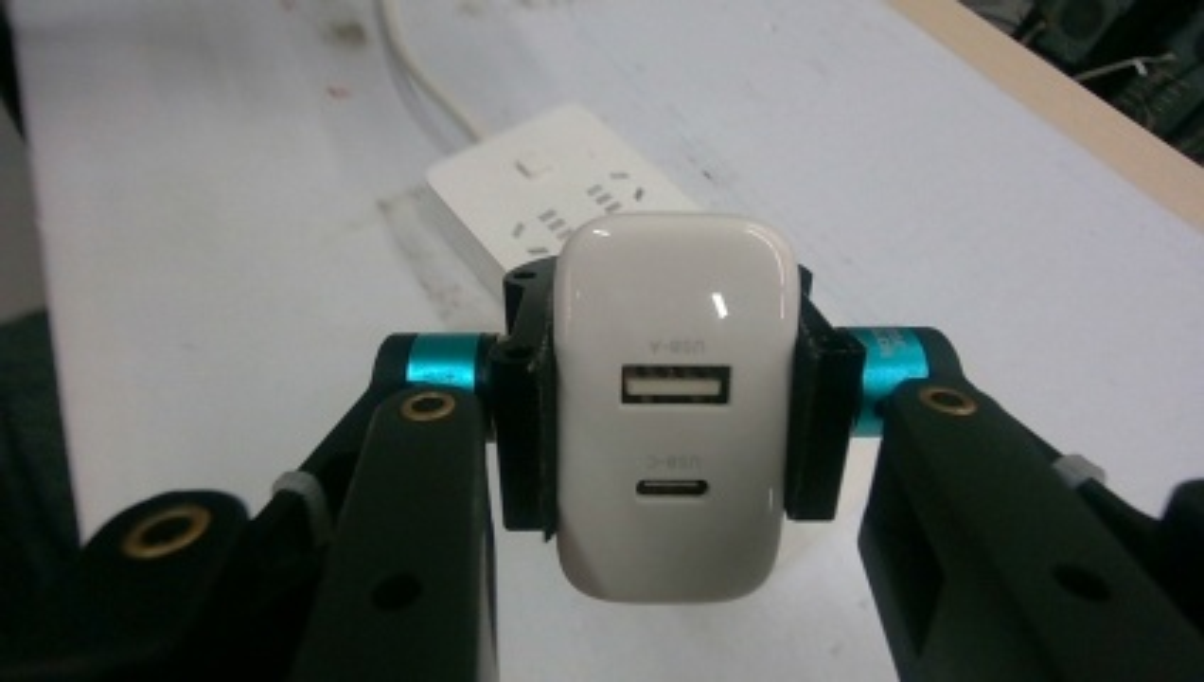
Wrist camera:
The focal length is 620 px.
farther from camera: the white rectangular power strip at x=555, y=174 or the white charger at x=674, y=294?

The white rectangular power strip, I'd say.

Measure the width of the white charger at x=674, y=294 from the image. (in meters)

Looks like 0.034m.

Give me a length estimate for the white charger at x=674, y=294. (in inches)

That's around 2.4in.

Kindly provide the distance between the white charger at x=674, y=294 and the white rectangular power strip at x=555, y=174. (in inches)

About 7.5in.

